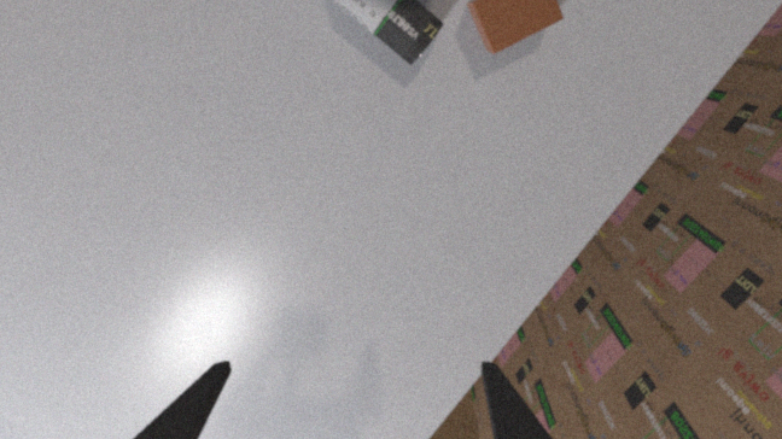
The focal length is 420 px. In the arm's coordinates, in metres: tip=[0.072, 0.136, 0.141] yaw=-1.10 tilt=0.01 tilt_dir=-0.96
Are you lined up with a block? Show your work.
Block: pixel (515, 10)
Going straight down, the gripper lands at: (389, 147)
Gap right in the picture ≈ 0.079 m
Gap up in the picture ≈ 0.093 m
Picture right, in the arm's axes = (cos(yaw), sin(yaw)) = (cos(-1.10), sin(-1.10)) = (0.454, -0.891)
Picture up, in the arm's axes = (-sin(yaw), cos(yaw)) = (0.891, 0.454)
Move = gap right * picture right + gap up * picture up = 0.079 * (0.454, -0.891) + 0.093 * (0.891, 0.454) = (0.119, -0.028) m
Goal = tip + move = (0.072, 0.136) + (0.119, -0.028) = (0.191, 0.108) m
Length of the move = sqrt(0.119^2 + (-0.028)^2) = 0.122 m
Lined up (within 0.02 m)? 0.122 >= 0.02, so no
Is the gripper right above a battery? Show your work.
Battery: pixel (387, 10)
Going straight down, the gripper lands at: (389, 147)
Gap right in the picture ≈ 0.003 m
Gap up in the picture ≈ 0.095 m
Picture right, in the arm's axes = (cos(yaw), sin(yaw)) = (cos(-1.10), sin(-1.10)) = (0.454, -0.891)
Picture up, in the arm's axes = (-sin(yaw), cos(yaw)) = (0.891, 0.454)
Move = gap right * picture right + gap up * picture up = 0.003 * (0.454, -0.891) + 0.095 * (0.891, 0.454) = (0.086, 0.040) m
Goal = tip + move = (0.072, 0.136) + (0.086, 0.040) = (0.158, 0.176) m
Length of the move = sqrt(0.086^2 + 0.040^2) = 0.095 m
Lined up (within 0.02 m)? 0.095 >= 0.02, so no
